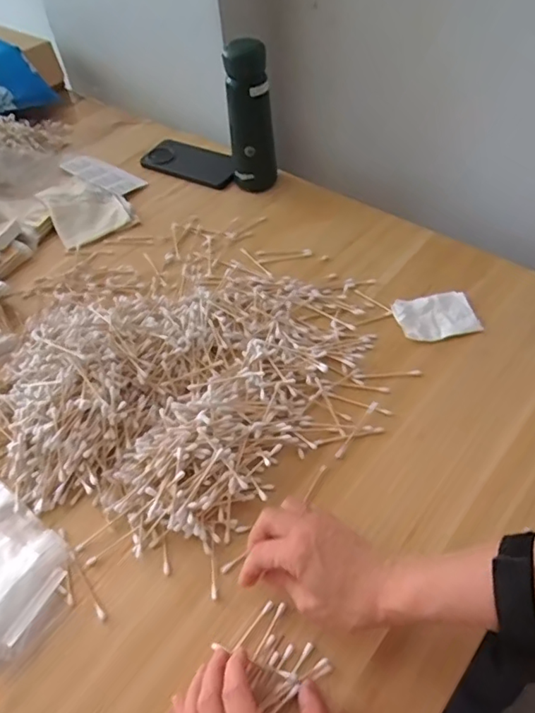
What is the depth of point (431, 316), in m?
0.61
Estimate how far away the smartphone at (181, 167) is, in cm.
83.0
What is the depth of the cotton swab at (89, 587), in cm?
46.4
